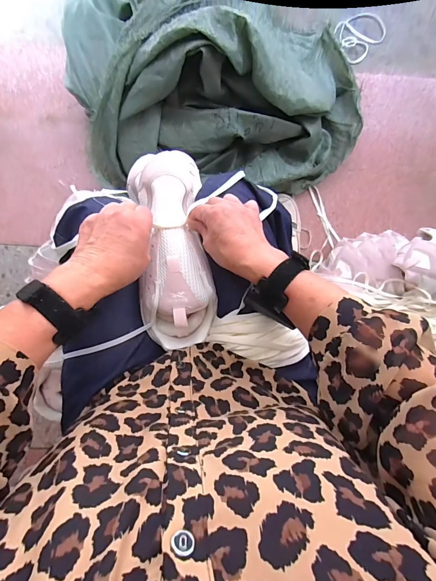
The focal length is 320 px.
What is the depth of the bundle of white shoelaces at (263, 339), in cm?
41.0
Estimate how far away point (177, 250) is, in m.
0.39
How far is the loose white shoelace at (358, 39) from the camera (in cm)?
86.1
